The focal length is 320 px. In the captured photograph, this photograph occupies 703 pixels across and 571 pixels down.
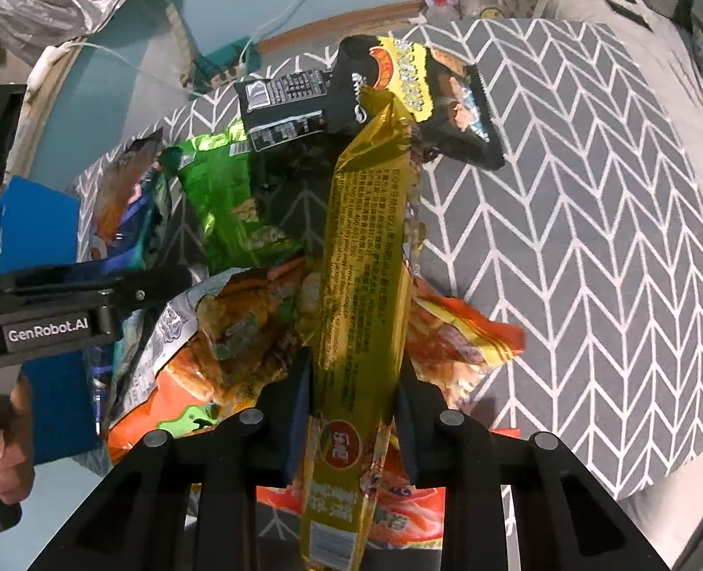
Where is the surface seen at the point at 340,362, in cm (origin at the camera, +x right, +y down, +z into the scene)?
(-0.4, 2.5, 10.1)

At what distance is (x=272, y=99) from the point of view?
6.41 inches

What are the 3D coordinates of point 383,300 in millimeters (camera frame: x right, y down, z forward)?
(10, 5, 98)

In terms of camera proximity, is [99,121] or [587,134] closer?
[587,134]

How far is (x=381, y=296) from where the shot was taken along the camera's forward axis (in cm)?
9.8

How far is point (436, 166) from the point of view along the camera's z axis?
0.18 meters

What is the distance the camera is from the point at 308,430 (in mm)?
103

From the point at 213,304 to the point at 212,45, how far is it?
1.44m

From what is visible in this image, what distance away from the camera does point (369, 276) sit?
0.325 feet

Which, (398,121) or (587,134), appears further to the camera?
(587,134)

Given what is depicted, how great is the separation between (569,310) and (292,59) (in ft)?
0.93

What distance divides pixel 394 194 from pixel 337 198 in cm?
2.0

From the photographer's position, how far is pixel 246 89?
16.8 centimetres

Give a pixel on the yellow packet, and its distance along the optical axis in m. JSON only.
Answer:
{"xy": [364, 264], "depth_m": 0.100}

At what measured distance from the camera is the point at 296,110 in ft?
0.53

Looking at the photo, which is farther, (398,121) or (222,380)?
(222,380)

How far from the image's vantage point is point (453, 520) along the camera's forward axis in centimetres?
4.8

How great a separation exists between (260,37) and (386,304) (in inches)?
56.64
